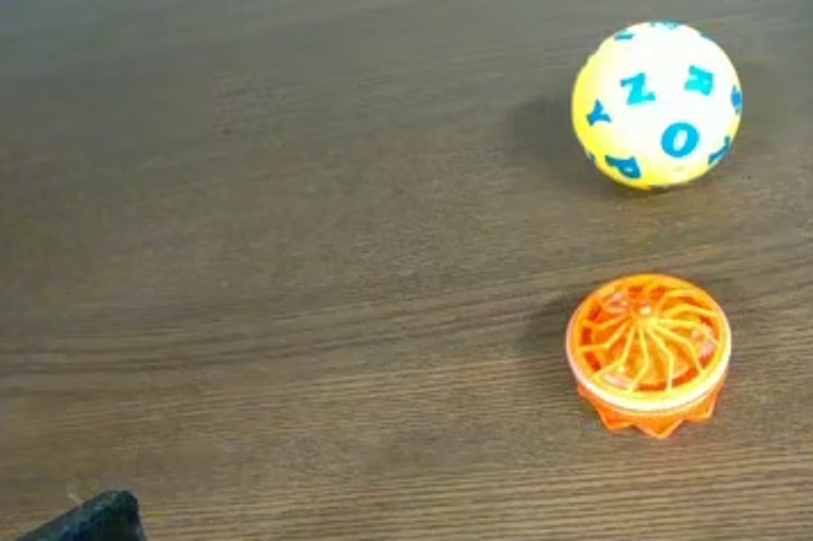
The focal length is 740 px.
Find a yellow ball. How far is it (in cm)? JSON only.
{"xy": [658, 97], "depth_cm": 26.6}
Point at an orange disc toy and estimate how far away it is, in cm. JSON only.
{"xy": [649, 341], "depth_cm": 23.0}
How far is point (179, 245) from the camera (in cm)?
35.0
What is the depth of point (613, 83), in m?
0.27
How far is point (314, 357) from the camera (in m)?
0.29
